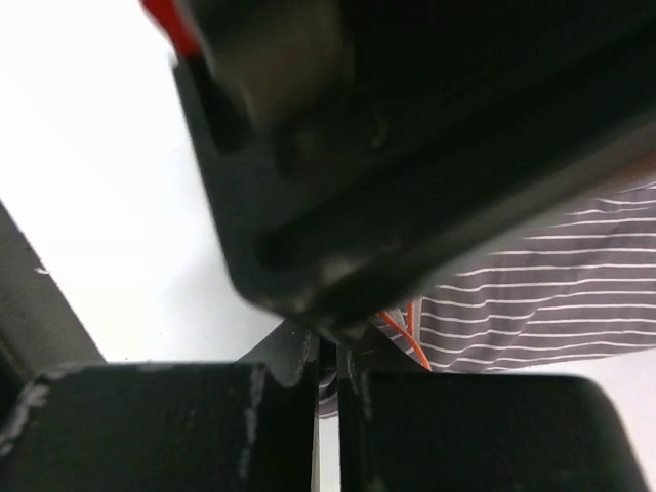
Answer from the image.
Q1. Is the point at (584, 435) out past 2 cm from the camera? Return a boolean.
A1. true

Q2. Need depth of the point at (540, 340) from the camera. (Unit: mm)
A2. About 182 mm from the camera.

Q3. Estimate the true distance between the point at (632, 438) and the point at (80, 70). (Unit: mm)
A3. Estimated: 314 mm.

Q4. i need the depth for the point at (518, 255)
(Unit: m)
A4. 0.165 m from the camera.

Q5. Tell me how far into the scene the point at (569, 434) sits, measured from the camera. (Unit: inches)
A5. I'd estimate 1.2 in.

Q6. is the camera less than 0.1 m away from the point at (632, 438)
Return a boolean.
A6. false

